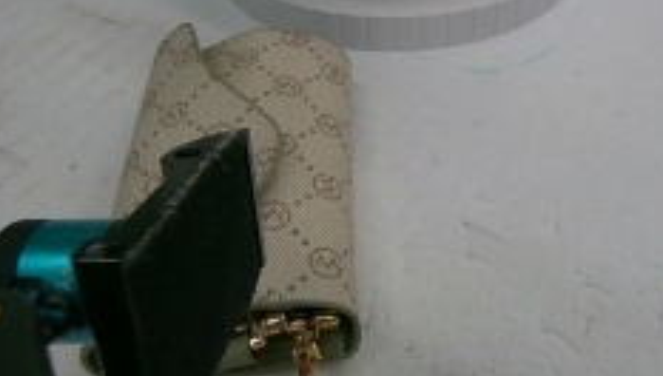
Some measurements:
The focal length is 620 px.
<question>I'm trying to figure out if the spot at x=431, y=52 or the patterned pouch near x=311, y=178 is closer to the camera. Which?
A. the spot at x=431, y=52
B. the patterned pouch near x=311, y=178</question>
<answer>B.</answer>
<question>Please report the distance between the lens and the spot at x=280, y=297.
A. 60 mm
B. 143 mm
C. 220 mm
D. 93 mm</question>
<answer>B.</answer>
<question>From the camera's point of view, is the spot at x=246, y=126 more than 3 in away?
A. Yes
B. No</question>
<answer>A.</answer>
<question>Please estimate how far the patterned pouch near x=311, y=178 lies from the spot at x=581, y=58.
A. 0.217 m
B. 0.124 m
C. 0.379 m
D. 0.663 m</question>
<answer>B.</answer>
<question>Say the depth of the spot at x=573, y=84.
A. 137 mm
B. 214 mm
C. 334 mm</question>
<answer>B.</answer>
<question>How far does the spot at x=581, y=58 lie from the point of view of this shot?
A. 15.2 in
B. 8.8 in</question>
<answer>B.</answer>
